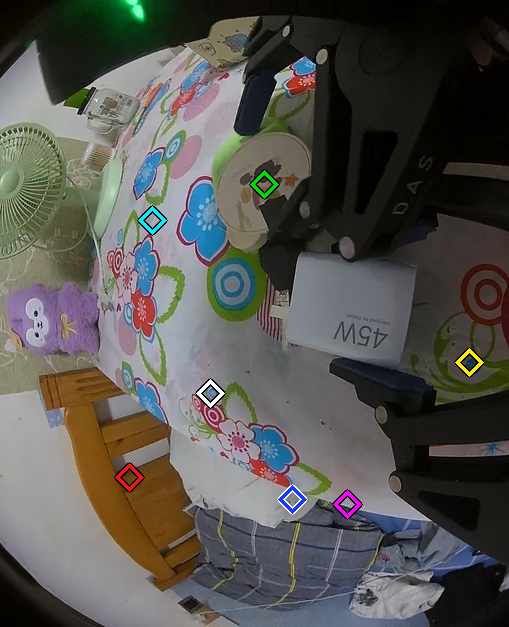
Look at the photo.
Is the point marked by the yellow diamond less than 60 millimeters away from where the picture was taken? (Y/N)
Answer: N.
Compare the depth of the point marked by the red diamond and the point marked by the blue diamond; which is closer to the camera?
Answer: The point marked by the blue diamond, I think.
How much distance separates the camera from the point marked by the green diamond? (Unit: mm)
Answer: It's roughly 131 millimeters from the lens.
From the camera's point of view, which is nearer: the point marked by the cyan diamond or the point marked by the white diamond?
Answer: The point marked by the white diamond, I think.
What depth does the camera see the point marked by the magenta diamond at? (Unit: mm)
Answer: Approximately 123 millimeters.
